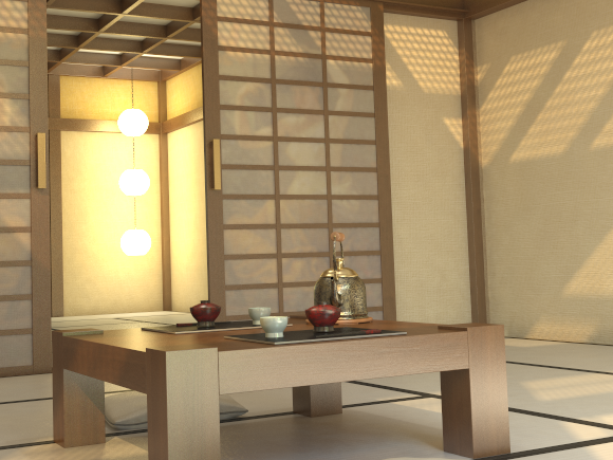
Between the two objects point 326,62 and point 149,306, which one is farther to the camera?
point 149,306

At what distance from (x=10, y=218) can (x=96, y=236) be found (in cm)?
645

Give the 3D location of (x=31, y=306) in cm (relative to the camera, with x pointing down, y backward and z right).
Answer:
(41, -499, -147)

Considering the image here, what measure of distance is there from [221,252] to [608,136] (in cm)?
241

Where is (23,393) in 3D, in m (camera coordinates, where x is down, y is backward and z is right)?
(0.73, -4.17, -1.26)

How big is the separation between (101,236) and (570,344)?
7.02 metres

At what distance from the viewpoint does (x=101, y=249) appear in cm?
1136

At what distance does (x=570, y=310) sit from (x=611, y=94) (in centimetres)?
136

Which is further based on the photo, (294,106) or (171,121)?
(171,121)

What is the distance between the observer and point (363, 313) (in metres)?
3.03

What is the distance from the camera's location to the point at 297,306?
19.0ft

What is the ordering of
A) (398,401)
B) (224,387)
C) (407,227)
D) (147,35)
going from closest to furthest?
(224,387)
(398,401)
(407,227)
(147,35)

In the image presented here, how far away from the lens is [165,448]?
214 cm

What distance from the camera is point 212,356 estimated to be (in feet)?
7.17

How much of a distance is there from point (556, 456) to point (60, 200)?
9.30 m

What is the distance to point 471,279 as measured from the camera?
6586 millimetres

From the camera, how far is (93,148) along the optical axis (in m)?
11.4

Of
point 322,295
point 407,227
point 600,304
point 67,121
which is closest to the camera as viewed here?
point 322,295

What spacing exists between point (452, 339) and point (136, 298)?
30.7 ft

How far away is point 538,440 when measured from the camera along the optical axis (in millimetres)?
2781

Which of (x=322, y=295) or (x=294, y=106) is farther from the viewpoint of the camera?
(x=294, y=106)

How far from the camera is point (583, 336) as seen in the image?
585 cm

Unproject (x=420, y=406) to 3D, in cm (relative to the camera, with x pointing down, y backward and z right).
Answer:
(64, -347, 41)
